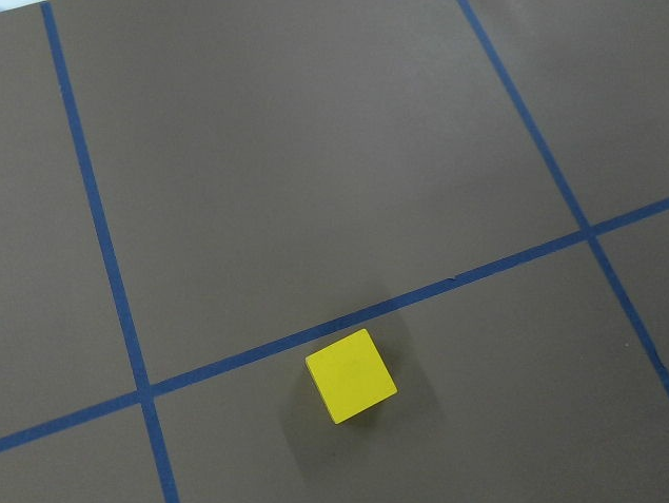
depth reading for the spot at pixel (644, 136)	18.5 in.
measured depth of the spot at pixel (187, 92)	18.1 in.
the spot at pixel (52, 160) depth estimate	17.1 in.
